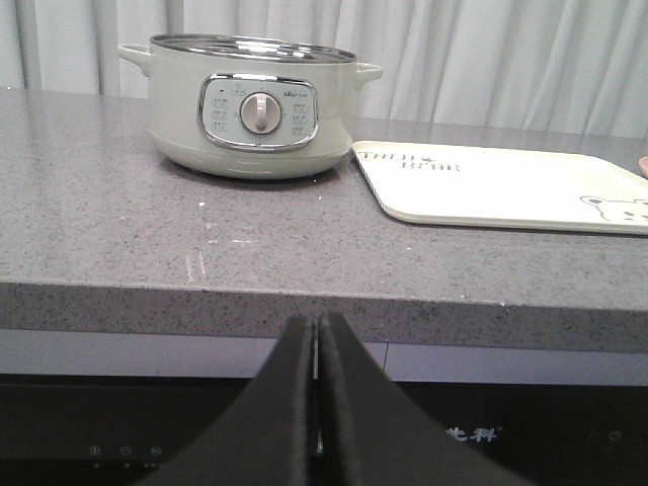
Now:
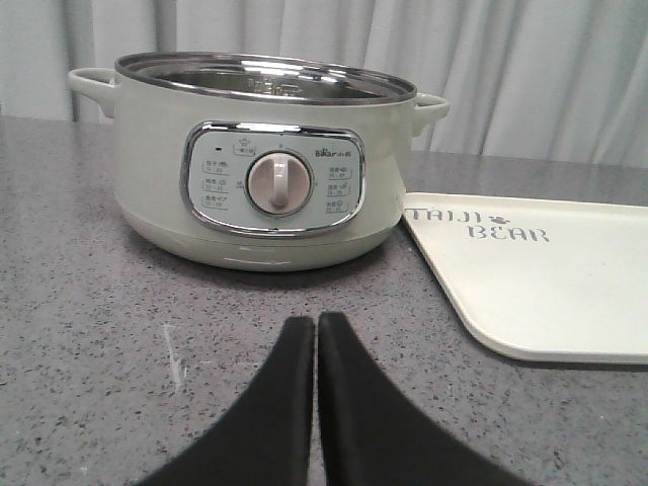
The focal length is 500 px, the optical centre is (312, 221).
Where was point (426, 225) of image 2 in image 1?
[372, 161]
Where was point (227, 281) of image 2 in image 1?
[228, 186]
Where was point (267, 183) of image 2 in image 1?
[253, 113]
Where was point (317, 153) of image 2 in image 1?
[285, 94]
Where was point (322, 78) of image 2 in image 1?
[293, 53]
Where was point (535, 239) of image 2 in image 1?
[449, 170]
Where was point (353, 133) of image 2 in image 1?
[309, 82]
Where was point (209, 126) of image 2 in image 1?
[215, 76]
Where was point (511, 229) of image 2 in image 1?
[434, 164]
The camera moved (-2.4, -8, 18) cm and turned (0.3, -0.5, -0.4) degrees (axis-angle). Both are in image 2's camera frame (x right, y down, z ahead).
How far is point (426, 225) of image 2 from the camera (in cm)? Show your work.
In image 1: (372, 161)
Lens distortion: small
With the camera's turn undone = (372, 161) rotated by (-0.3, 0.5, 0.4) degrees = (377, 164)
Parallax in y = 164 − 225 = -61 px
Pixels from centre = 164 − 221 = -57 px
Depth = (focal length × move down − pixels from centre × move ahead) / parallax = (500 × (-8) − (-57) × 18) / (-61) = (-4000 − (-1026)) / (-61) = -2974 / (-61) = 48.8 cm
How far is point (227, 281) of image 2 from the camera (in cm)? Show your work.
In image 1: (228, 186)
Lens distortion: small
With the camera's turn undone = (228, 186) rotated by (-0.3, 0.5, 0.4) degrees = (233, 188)
Parallax in y = 188 − 281 = -93 px
Pixels from centre = 188 − 221 = -33 px
Depth = (focal length × move down − pixels from centre × move ahead) / parallax = (500 × (-8) − (-33) × 18) / (-93) = (-4000 − (-594)) / (-93) = -3406 / (-93) = 36.6 cm
